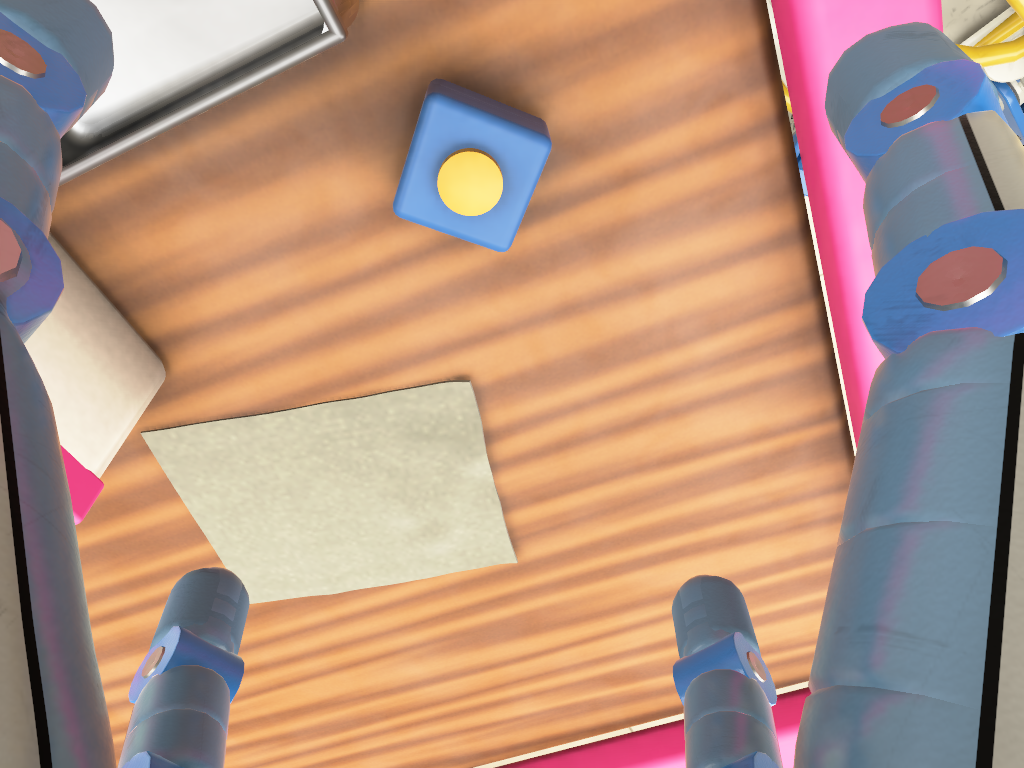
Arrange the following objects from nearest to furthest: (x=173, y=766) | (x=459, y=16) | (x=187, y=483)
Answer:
(x=173, y=766)
(x=459, y=16)
(x=187, y=483)

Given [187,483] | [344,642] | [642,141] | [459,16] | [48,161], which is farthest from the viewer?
[344,642]

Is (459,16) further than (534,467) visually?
No

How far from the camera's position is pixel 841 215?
0.248 meters

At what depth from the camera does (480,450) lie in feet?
1.104

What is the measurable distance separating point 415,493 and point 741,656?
22.9cm

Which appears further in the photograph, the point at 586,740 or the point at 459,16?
the point at 586,740

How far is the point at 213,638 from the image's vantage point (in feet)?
0.495

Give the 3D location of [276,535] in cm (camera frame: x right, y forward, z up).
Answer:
(-12.5, 37.1, -8.0)

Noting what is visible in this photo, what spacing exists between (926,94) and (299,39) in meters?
0.206

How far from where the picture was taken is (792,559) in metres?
0.398

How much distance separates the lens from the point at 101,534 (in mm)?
367

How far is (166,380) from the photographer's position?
31.4 cm

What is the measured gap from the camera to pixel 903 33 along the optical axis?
0.318 ft

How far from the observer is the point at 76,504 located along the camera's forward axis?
23.7 cm

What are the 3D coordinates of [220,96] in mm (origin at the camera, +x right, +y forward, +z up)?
(-83, 198, 81)

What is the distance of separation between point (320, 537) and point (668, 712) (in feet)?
0.918

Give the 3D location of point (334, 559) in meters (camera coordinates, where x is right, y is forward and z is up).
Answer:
(-0.097, 0.383, -0.096)

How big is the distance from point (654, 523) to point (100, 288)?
286 mm

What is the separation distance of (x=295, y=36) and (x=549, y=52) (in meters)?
0.086

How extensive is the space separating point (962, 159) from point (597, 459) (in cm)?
28.3

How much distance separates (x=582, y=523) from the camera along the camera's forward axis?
1.230 feet

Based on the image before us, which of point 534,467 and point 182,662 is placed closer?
point 182,662
